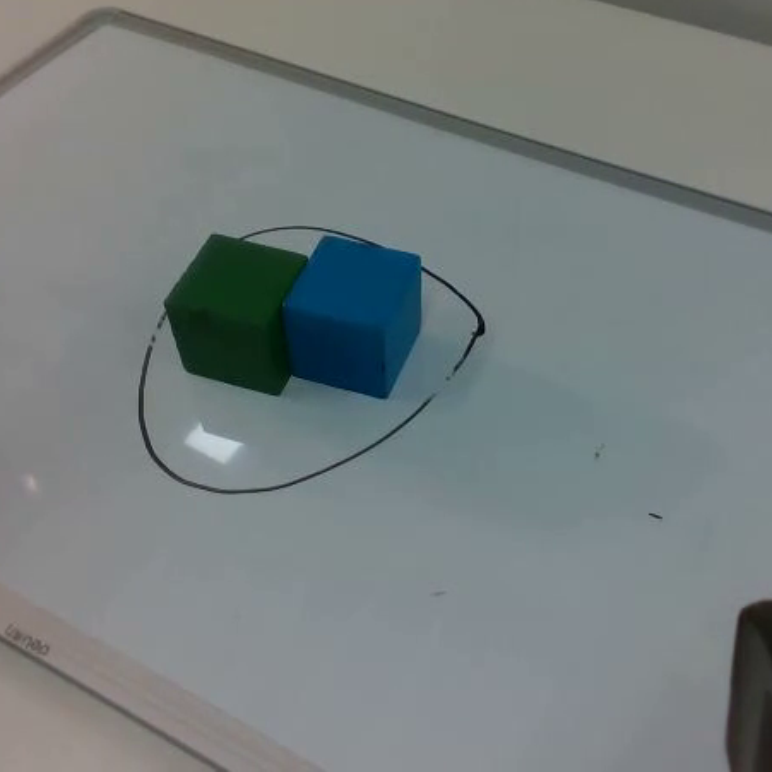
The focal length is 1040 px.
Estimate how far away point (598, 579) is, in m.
0.429
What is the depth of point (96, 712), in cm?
39.7
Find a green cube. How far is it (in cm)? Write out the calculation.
Location: (223, 308)
Edge pixels: (217, 379), (249, 243)
Size in pixels = √((249 - 217)² + (379 - 243)²) = 140 px
Actual size ≈ 6.6 cm
Depth = focal length · actual size / size in pixels = 1040 · 6.6 / 140 = 49.0 cm
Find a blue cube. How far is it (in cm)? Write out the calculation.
Location: (353, 302)
Edge pixels: (335, 386), (368, 245)
Size in pixels = √((368 - 335)² + (386 - 245)²) = 145 px
Actual size ≈ 6.8 cm
Depth = focal length · actual size / size in pixels = 1040 · 6.8 / 145 = 48.8 cm
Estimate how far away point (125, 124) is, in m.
0.640
